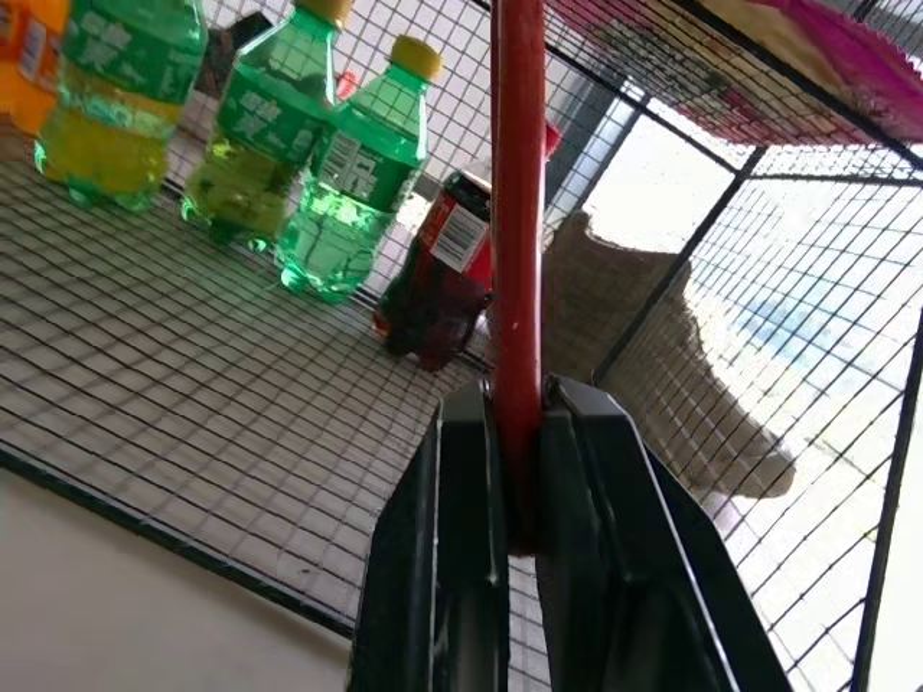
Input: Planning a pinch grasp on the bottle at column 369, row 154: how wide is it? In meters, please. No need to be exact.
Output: approx. 0.05 m
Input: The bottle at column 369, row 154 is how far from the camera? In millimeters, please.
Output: approx. 296 mm
